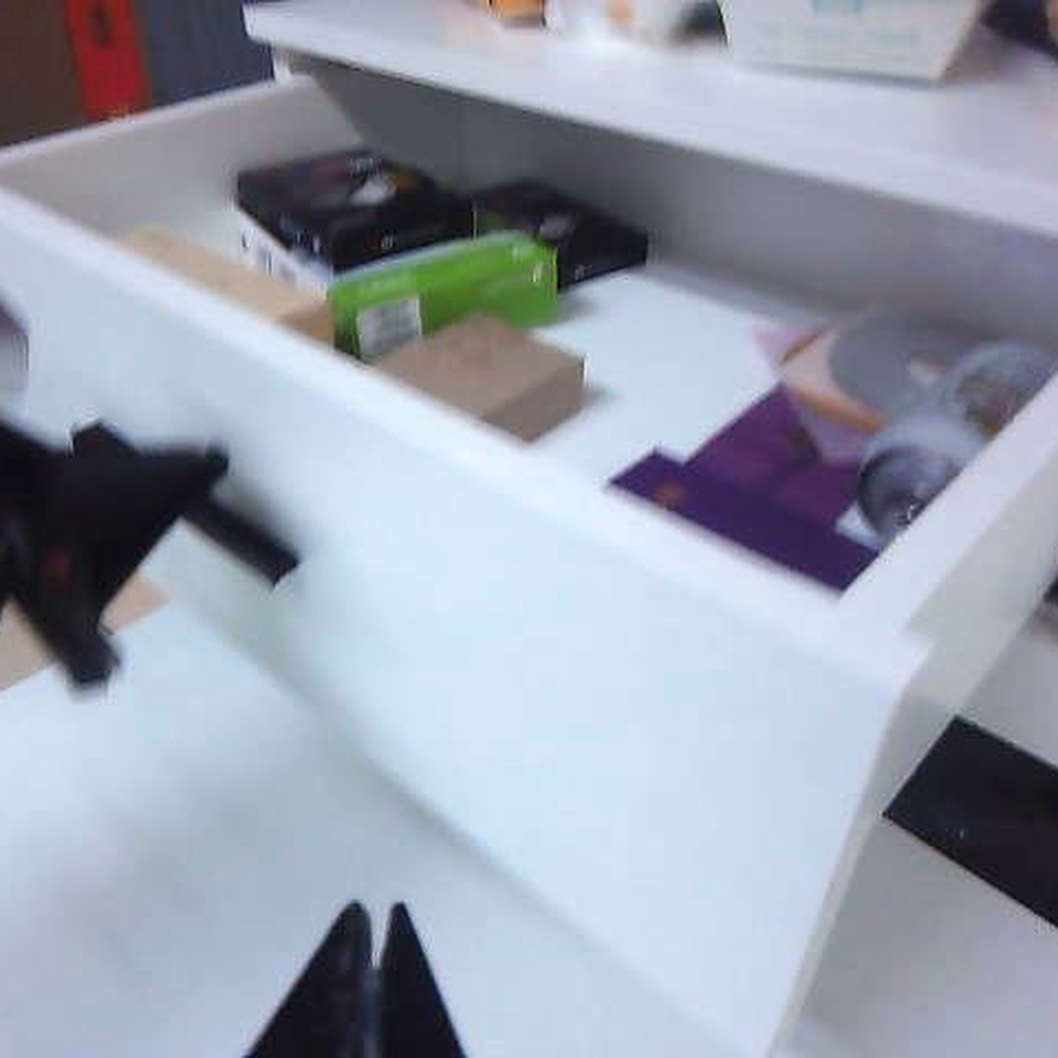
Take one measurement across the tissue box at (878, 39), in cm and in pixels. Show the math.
Physical size ~ 11.3 cm
Edges: (730, 39), (964, 39)
Apparent size = 964 - 730 = 234 px
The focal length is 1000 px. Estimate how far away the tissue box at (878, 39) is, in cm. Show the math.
Distance from the camera = focal length * physical size / apparent size = 1000 * 11.3 / 234 = 48.3 cm
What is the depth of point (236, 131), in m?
0.656
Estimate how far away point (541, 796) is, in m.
0.346
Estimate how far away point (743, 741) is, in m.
0.260
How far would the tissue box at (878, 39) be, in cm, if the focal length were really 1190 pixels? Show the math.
Distance from the camera = focal length * physical size / apparent size = 1190 * 11.3 / 234 = 57.5 cm
